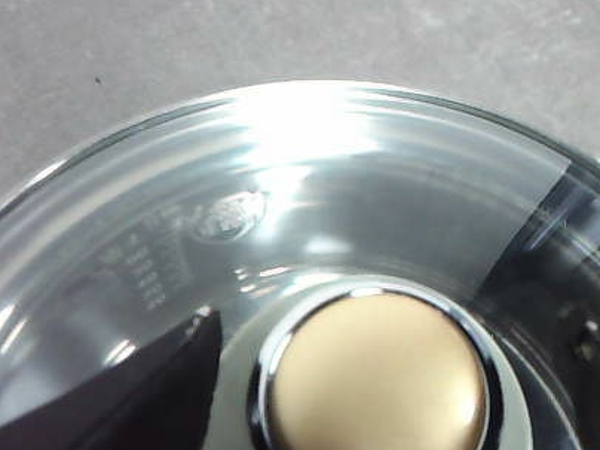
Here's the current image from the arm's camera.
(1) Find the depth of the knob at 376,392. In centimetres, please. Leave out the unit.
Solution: 12.0
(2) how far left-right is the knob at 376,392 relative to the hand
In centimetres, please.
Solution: left: 0.2
